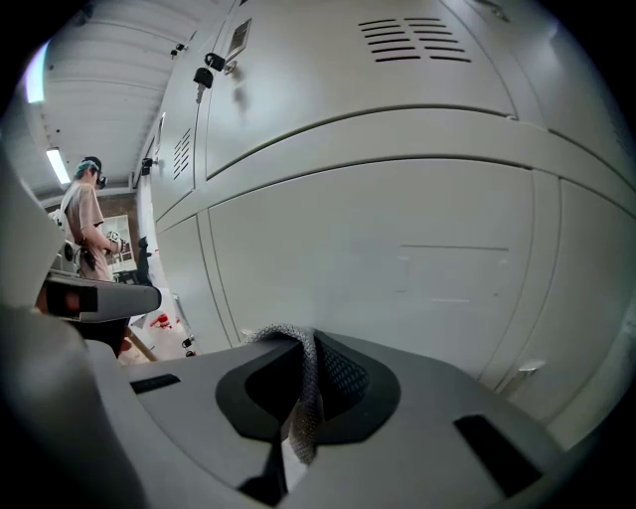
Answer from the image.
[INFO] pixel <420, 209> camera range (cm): 6.6
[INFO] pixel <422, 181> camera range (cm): 6.2
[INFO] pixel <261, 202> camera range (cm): 10.4
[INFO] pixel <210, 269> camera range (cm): 15.9
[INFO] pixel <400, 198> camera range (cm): 6.9
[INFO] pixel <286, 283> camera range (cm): 11.2
